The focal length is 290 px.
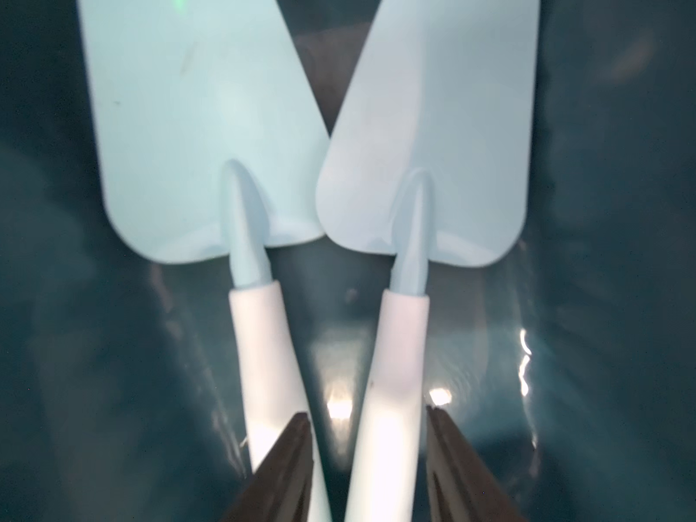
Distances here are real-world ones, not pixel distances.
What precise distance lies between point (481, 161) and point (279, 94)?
0.075m

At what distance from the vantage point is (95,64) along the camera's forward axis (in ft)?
0.320

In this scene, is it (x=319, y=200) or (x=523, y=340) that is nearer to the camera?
(x=319, y=200)

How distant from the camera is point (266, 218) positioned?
4.27 inches

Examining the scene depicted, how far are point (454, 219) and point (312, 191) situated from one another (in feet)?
0.177

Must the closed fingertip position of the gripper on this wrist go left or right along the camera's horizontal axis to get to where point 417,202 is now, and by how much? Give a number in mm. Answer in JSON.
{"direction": "right", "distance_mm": 23}

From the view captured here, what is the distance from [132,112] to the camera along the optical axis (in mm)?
102

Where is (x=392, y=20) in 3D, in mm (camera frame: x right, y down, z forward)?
(15, -75, 98)

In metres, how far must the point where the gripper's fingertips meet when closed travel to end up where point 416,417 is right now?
0.026

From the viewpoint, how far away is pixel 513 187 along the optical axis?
0.109 m

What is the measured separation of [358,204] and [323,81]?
5.0 centimetres

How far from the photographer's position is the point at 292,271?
0.384 feet

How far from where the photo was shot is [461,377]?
0.134 meters

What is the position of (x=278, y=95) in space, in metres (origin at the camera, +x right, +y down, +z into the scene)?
(-0.024, -0.054, 0.104)

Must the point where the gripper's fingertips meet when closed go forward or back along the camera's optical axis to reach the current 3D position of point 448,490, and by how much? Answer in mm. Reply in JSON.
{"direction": "back", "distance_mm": 36}

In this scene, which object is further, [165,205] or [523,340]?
[523,340]

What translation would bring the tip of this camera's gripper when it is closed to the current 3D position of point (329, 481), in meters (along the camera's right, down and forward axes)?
(-0.010, 0.040, 0.034)

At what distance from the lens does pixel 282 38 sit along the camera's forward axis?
0.104m

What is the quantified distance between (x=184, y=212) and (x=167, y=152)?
0.063ft

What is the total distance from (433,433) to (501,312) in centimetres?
7.9

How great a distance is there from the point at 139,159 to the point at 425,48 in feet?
0.337

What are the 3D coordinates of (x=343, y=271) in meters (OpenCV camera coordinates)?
(-0.002, 0.004, 0.117)

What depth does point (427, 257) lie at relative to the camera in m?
0.106

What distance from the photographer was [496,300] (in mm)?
132
